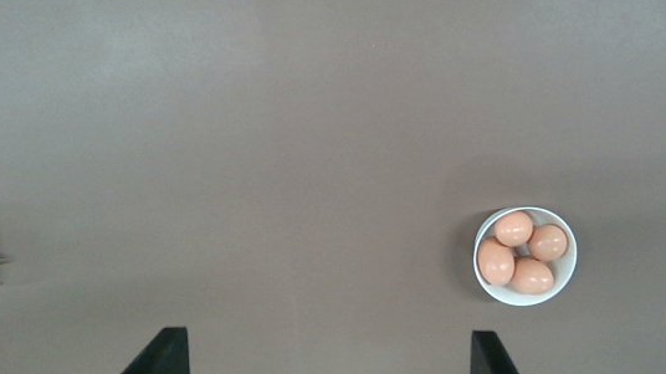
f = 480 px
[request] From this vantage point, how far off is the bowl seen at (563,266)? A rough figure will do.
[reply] In this image, the depth of the bowl seen at (563,266) is roughly 55 centimeters.
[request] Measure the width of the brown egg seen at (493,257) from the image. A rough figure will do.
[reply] To grasp the brown egg seen at (493,257), the gripper must open about 4 centimeters.
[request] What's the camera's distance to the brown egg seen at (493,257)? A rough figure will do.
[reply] The camera sees the brown egg seen at (493,257) at a depth of 55 centimeters.
